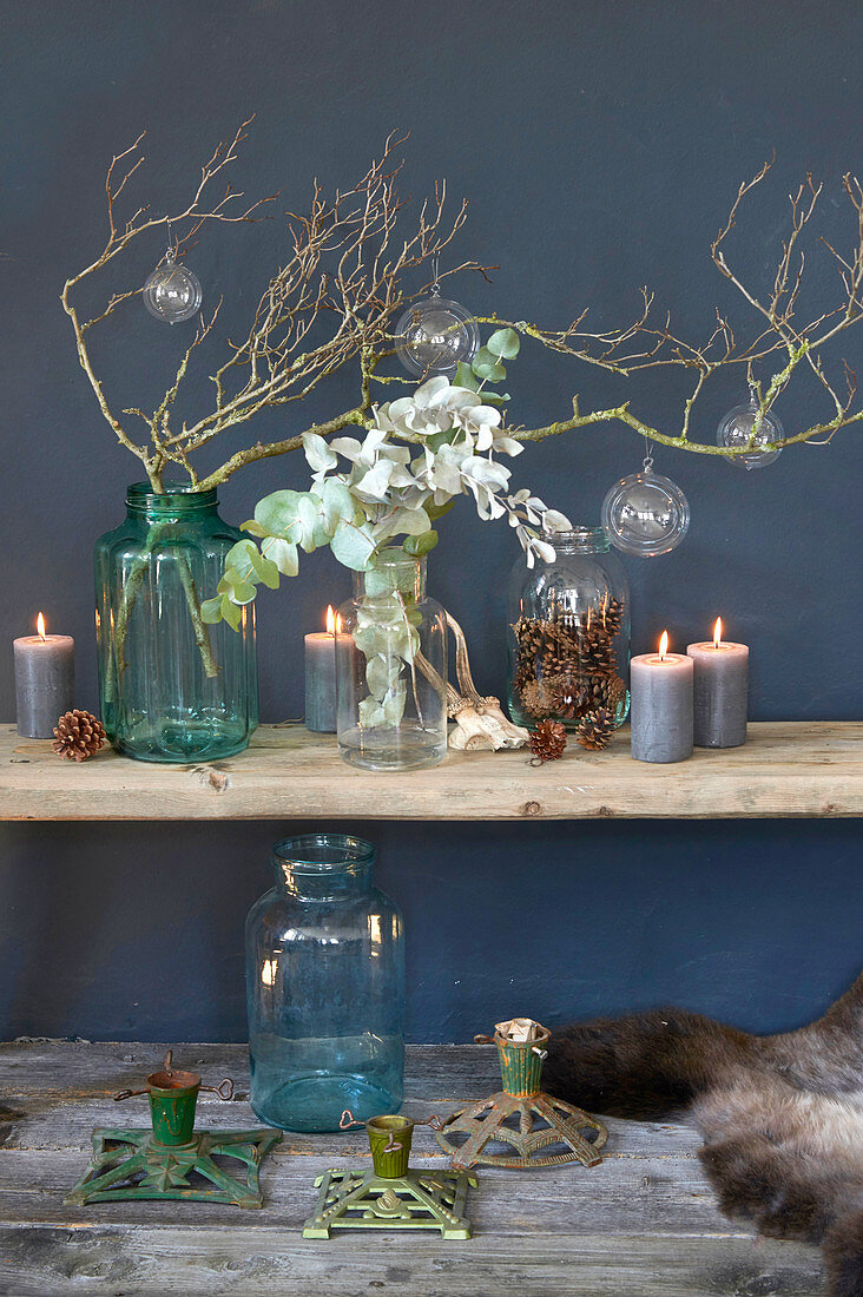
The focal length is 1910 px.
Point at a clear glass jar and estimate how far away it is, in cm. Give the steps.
Pixel: (325, 987)
Endpoints: (323, 834), (325, 1130)
Span in pixels = √((325 - 323)² + (1130 - 834)²) = 296 px
Actual span ≈ 36.9 cm
Depth = focal length · actual span / span in pixels = 1910 · 36.9 / 296 = 238.1 cm
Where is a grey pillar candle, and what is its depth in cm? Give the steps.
Pixel: (720, 691)
Endpoints: (718, 619), (722, 746)
Span in pixels = √((722 - 718)² + (746 - 619)²) = 127 px
Actual span ≈ 15.7 cm
Depth = focal length · actual span / span in pixels = 1910 · 15.7 / 127 = 236.1 cm
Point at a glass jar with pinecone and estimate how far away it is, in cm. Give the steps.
Pixel: (571, 636)
Endpoints: (568, 726), (574, 530)
Span in pixels = √((574 - 568)² + (726 - 530)²) = 196 px
Actual span ≈ 24.6 cm
Depth = focal length · actual span / span in pixels = 1910 · 24.6 / 196 = 239.7 cm
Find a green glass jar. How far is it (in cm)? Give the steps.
Pixel: (170, 636)
Endpoints: (144, 482), (185, 761)
Span in pixels = √((185 - 144)² + (761 - 482)²) = 282 px
Actual span ≈ 34.2 cm
Depth = focal length · actual span / span in pixels = 1910 · 34.2 / 282 = 231.6 cm
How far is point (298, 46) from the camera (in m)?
2.409
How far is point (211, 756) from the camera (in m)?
2.320
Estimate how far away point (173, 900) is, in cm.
256.0
